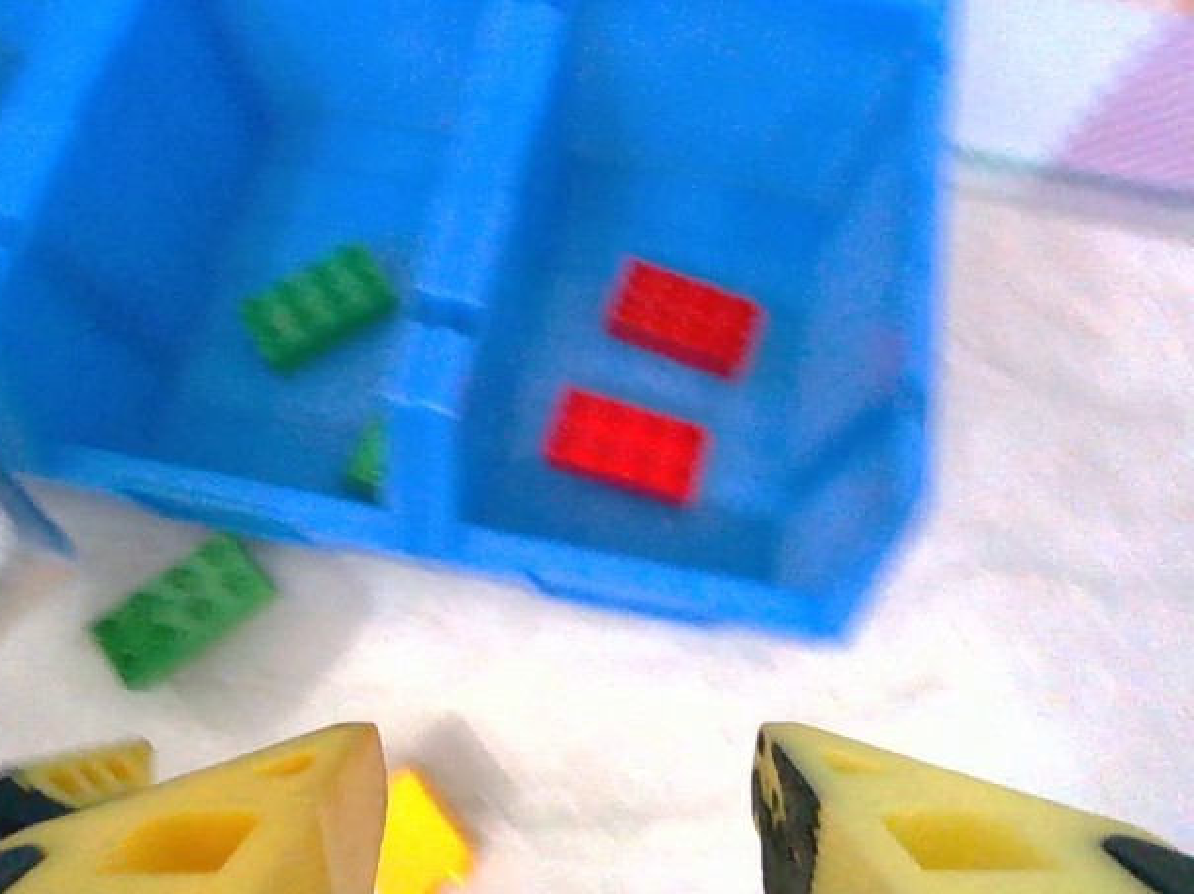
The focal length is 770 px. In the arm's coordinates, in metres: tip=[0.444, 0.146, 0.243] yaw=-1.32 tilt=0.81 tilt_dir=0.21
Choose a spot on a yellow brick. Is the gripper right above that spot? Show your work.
Yellow brick: at (420, 844)
Spot straight below the gripper: (541, 759)
Offset right in the picture ≈ -0.042 m
Offset up in the picture ≈ -0.027 m
Picture right, in the arm's axes = (cos(yaw), sin(yaw)) = (cos(-1.32), sin(-1.32)) = (0.248, -0.969)
Picture up, in the arm's axes = (-sin(yaw), cos(yaw)) = (0.969, 0.248)
Move = offset right × picture right + offset up × picture up = -0.042 × (0.248, -0.969) + (-0.027) × (0.969, 0.248) = (-0.037, 0.034) m
Goal = tip + move = (0.444, 0.146) + (-0.037, 0.034) = (0.407, 0.180) m
Distance to move = √((-0.037)² + 0.034²) = 0.050 m
Lined up (within 0.02 m)? 0.050 ≥ 0.02, so no
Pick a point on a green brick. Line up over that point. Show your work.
Green brick: at (318, 306)
Spot straight below the gripper: (541, 759)
Offset right in the picture ≈ -0.100 m
Offset up in the picture ≈ 0.188 m
Picture right, in the arm's axes = (cos(yaw), sin(yaw)) = (cos(-1.32), sin(-1.32)) = (0.248, -0.969)
Picture up, in the arm's axes = (-sin(yaw), cos(yaw)) = (0.969, 0.248)
Move = offset right × picture right + offset up × picture up = -0.100 × (0.248, -0.969) + 0.188 × (0.969, 0.248) = (0.157, 0.144) m
Goal = tip + move = (0.444, 0.146) + (0.157, 0.144) = (0.601, 0.290) m
Distance to move = √(0.157² + 0.144²) = 0.213 m
Lined up before the move (within 0.02 m)? 0.213 ≥ 0.02, so no
